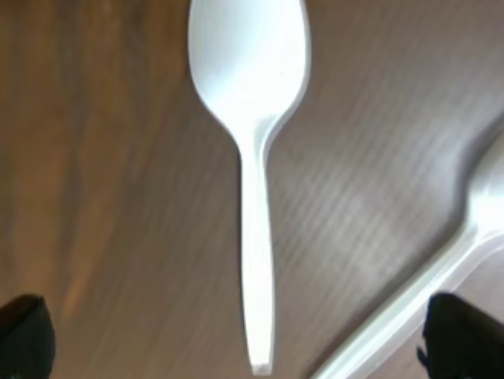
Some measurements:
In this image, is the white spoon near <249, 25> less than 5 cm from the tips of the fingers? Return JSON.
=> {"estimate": false}
